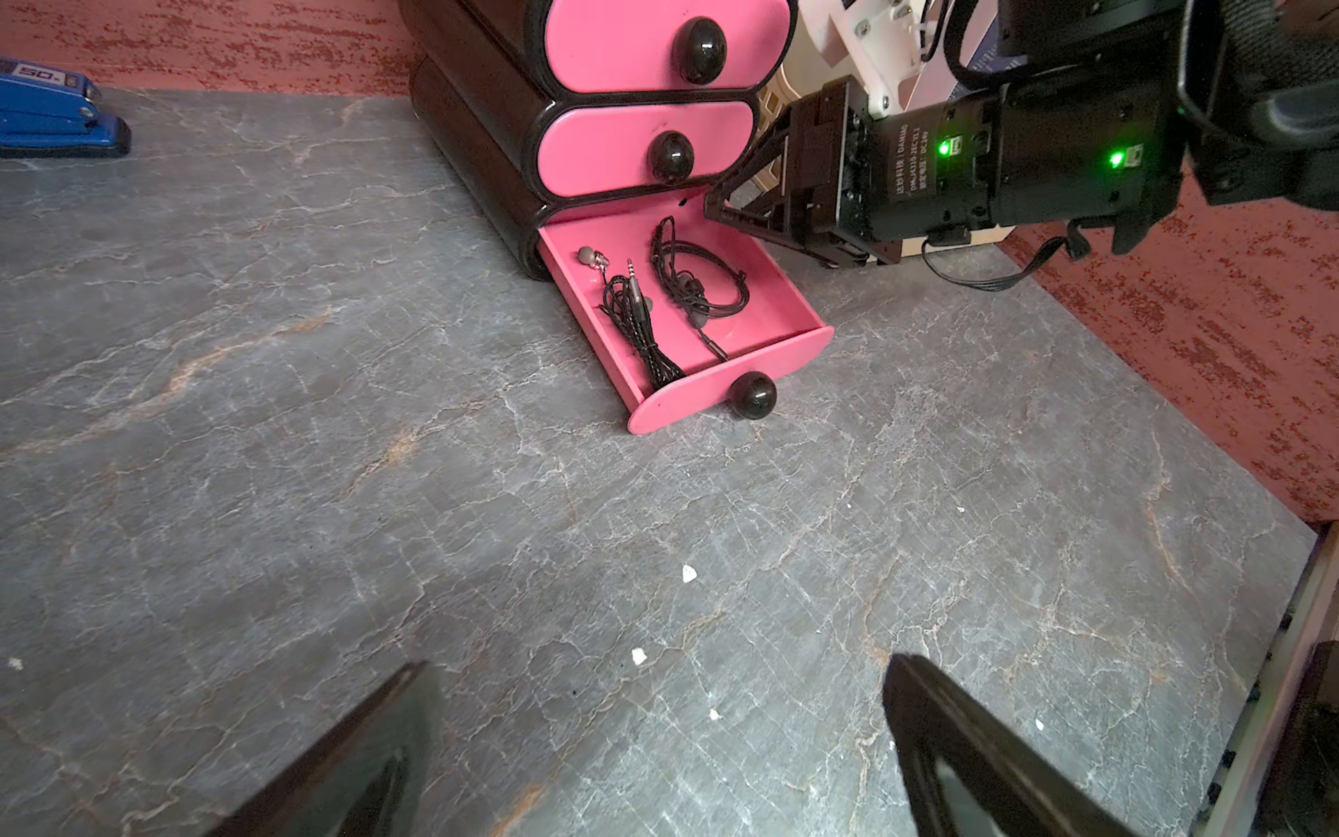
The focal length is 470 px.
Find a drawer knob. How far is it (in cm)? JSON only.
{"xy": [699, 42], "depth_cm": 25.8}
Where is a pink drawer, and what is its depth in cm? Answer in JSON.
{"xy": [597, 141], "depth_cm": 28.4}
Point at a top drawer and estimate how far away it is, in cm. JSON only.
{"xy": [593, 47], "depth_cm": 24.3}
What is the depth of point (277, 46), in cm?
39.1
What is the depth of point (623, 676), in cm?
22.4
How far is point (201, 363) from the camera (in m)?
0.25
